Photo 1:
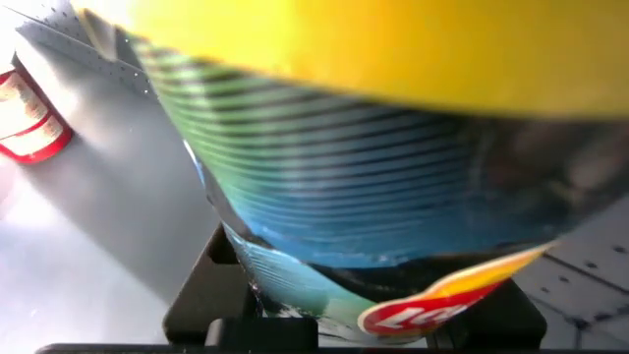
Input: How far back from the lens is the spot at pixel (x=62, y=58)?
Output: Looking through the camera, the spot at pixel (x=62, y=58) is about 57.3 cm away.
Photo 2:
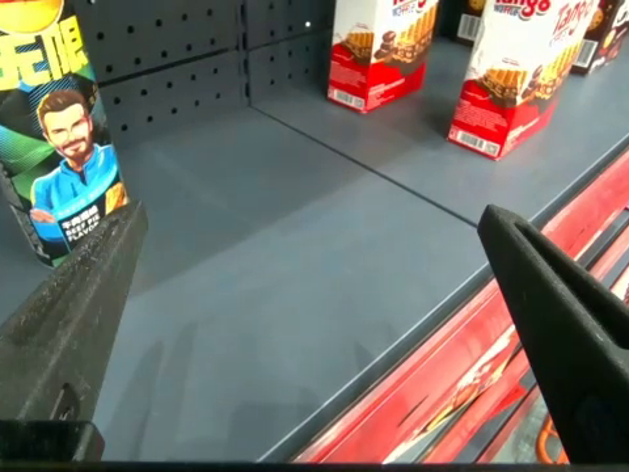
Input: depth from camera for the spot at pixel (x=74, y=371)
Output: The estimated depth of the spot at pixel (x=74, y=371) from the camera is 7.6 cm.
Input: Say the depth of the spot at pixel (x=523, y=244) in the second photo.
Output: In camera coordinates, the spot at pixel (x=523, y=244) in the second photo has a depth of 10.7 cm.
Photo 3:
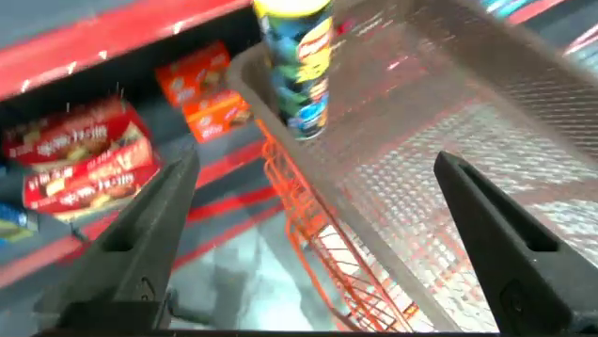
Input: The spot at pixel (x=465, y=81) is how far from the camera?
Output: From the lens, the spot at pixel (x=465, y=81) is about 40.7 cm away.
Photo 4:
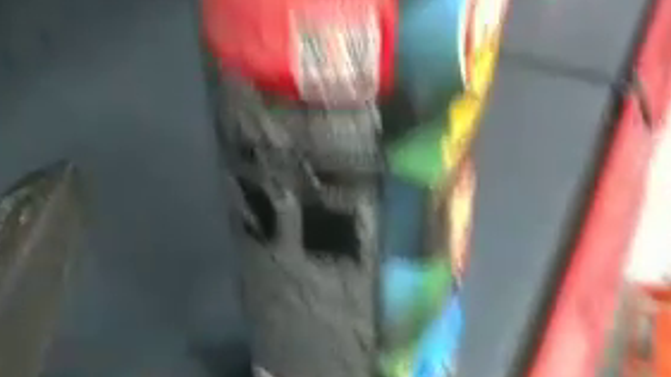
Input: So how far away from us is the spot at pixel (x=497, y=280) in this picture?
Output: Along the camera's viewing axis, the spot at pixel (x=497, y=280) is 30.5 cm out.
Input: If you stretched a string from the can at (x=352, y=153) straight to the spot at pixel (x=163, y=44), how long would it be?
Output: The 3D distance between the can at (x=352, y=153) and the spot at pixel (x=163, y=44) comes to 29.3 cm.
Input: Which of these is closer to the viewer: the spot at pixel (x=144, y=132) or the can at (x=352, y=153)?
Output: Between the spot at pixel (x=144, y=132) and the can at (x=352, y=153), the one closer to the camera is the can at (x=352, y=153).
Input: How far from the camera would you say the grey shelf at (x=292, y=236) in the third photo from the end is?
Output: Measured from the camera, the grey shelf at (x=292, y=236) in the third photo from the end is 26.8 cm away.
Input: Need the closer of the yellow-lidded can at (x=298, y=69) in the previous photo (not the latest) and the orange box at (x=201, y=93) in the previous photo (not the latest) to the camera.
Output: Out of the yellow-lidded can at (x=298, y=69) in the previous photo (not the latest) and the orange box at (x=201, y=93) in the previous photo (not the latest), closest to the camera is the yellow-lidded can.
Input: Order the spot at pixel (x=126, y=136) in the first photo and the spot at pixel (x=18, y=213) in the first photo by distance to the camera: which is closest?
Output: Of the spot at pixel (x=126, y=136) in the first photo and the spot at pixel (x=18, y=213) in the first photo, the one in front from the camera's view is the spot at pixel (x=18, y=213) in the first photo.
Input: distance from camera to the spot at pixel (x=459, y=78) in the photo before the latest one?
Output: The estimated depth of the spot at pixel (x=459, y=78) in the photo before the latest one from the camera is 40.9 cm.
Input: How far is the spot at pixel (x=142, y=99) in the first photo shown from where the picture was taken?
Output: Relative to the camera, the spot at pixel (x=142, y=99) in the first photo shown sits at a depth of 46.7 cm.
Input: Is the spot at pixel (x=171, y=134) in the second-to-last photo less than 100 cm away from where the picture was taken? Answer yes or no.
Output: Yes
